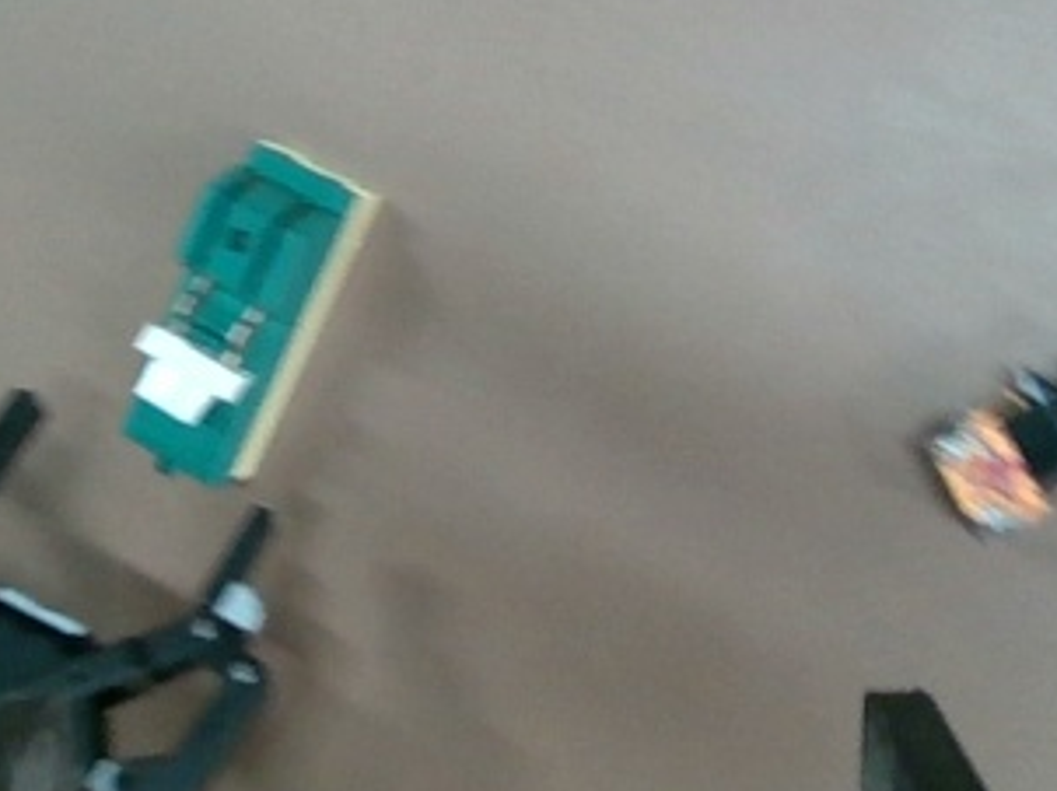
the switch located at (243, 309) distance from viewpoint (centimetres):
47.5
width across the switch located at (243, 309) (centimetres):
5.5
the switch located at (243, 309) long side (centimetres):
12.5
